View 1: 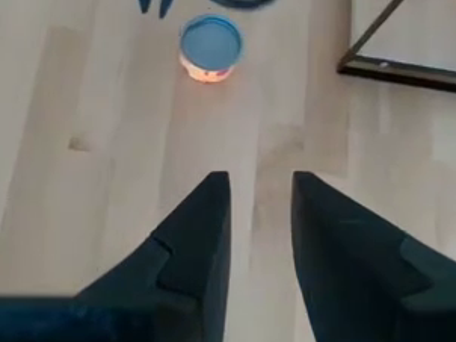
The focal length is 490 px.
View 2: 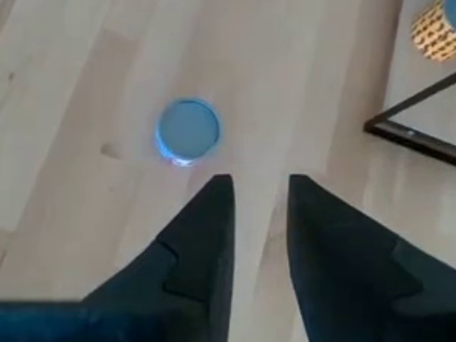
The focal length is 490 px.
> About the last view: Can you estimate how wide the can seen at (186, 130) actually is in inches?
About 2.7 in.
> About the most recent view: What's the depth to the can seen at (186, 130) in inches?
About 19.9 in.
